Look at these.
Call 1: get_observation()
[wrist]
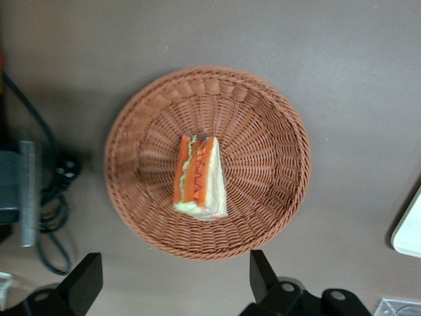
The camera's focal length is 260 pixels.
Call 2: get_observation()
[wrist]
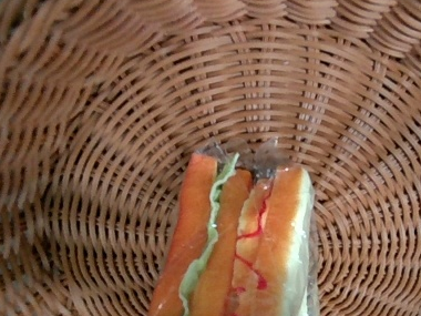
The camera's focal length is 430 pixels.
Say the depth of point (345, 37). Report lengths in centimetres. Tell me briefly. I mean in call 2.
Looking through the camera, point (345, 37) is about 17.9 cm away.
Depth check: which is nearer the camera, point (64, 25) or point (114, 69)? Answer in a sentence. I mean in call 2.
Between point (64, 25) and point (114, 69), the one that comes first in depth is point (64, 25).
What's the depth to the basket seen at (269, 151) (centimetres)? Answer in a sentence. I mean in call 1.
The estimated depth of the basket seen at (269, 151) from the camera is 40.4 cm.
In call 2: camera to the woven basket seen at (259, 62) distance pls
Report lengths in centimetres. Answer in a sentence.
Looking through the camera, the woven basket seen at (259, 62) is about 18.7 cm away.
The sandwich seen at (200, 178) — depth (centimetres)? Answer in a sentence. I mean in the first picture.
The distance between the camera and the sandwich seen at (200, 178) comes out to 31.2 cm.
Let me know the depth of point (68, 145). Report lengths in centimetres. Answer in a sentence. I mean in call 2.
Seen from the camera, point (68, 145) lies at a depth of 20.9 cm.
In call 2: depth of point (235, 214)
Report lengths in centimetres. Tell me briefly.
Point (235, 214) appears at a camera distance of 16.3 cm.
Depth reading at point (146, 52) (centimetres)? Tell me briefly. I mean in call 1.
The camera is separated from point (146, 52) by 35.6 cm.
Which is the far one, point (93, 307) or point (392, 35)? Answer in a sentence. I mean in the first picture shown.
Between point (93, 307) and point (392, 35), the greater distance from the camera belongs to point (93, 307).
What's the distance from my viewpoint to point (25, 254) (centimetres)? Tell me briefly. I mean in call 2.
Point (25, 254) appears at a camera distance of 21.6 cm.
